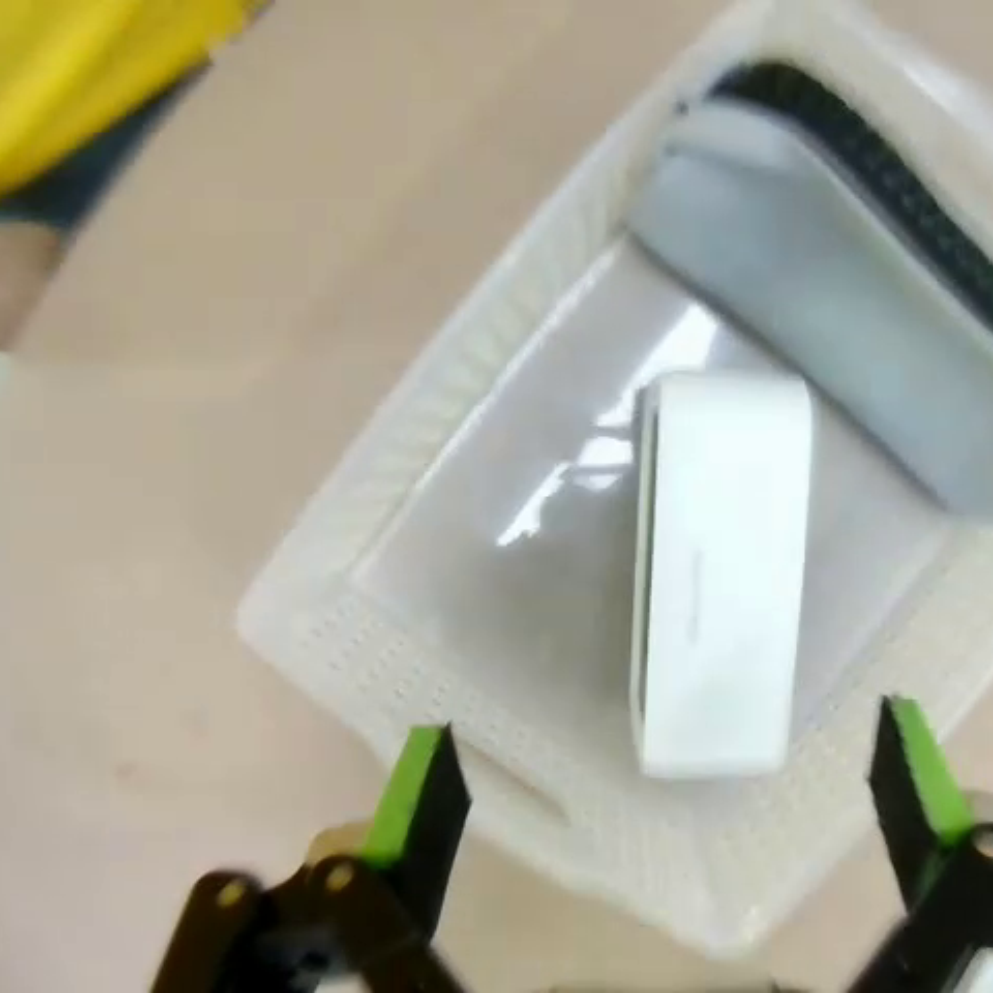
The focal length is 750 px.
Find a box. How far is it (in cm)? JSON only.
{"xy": [720, 569], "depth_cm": 24.1}
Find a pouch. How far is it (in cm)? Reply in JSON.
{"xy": [855, 352], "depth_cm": 25.2}
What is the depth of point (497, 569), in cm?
29.8
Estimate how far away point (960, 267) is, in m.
0.194
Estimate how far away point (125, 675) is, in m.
0.295
